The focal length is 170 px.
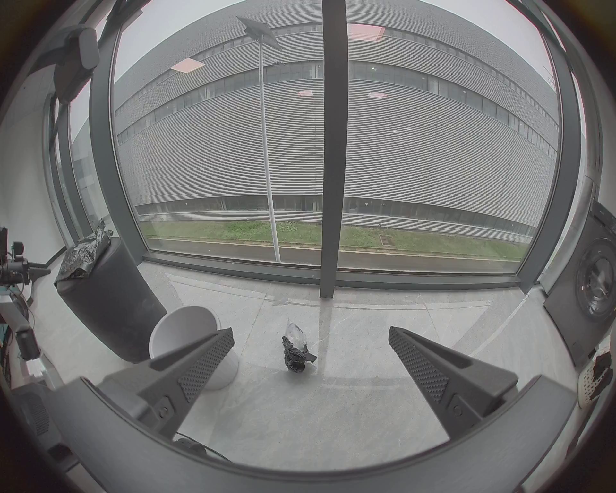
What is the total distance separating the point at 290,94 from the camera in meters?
0.47

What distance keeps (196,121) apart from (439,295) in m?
1.43

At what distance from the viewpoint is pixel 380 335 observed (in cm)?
58.2

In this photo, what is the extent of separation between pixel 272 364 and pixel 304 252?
51.1cm

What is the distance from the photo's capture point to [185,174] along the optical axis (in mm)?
670

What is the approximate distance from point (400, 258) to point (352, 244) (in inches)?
10.51

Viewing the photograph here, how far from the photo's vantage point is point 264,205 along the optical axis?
716mm

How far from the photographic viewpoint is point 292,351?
46.7cm

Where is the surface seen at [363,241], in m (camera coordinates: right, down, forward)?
(0.253, -0.032, 0.749)

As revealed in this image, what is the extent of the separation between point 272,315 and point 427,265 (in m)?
0.81

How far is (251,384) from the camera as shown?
1.440ft

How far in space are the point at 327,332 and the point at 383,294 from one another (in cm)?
34.4

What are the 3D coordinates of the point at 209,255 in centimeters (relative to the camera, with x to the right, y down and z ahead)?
(-60.3, 4.2, 92.3)

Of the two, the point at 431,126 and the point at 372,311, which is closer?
the point at 431,126

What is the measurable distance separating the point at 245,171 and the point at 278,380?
797 mm

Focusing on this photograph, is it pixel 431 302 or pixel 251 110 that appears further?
pixel 431 302

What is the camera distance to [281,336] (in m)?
0.60

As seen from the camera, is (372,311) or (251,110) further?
(372,311)

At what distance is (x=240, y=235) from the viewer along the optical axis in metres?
0.82

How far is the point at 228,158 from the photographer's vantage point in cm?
62.0

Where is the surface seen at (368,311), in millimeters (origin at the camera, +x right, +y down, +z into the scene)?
(262, 277, 682)
